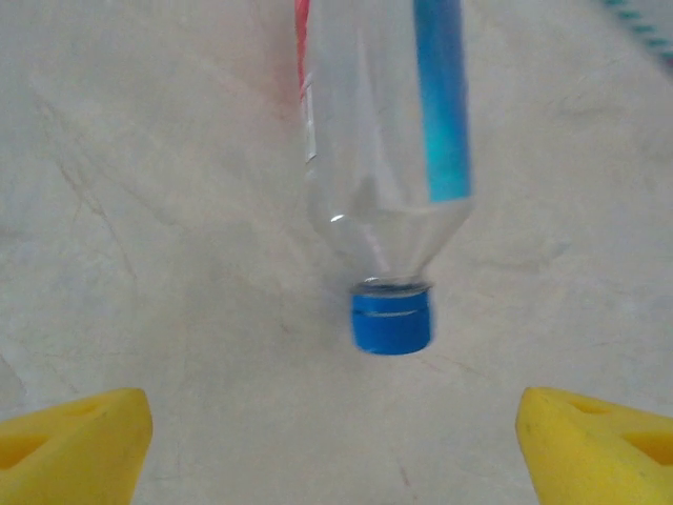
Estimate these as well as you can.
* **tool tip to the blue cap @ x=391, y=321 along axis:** 0.06 meters
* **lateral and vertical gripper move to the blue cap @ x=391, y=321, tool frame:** 0.02 meters right, 0.02 meters down
